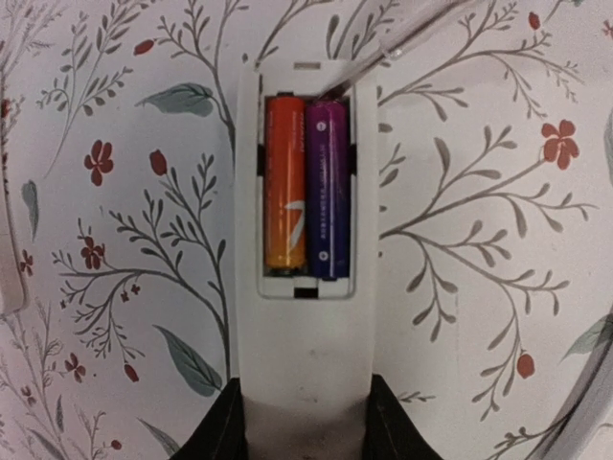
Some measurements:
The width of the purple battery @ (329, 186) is 1 centimetre.
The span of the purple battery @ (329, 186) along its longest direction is 4 centimetres.
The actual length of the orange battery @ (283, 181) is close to 4 centimetres.
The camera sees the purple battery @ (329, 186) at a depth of 8 centimetres.
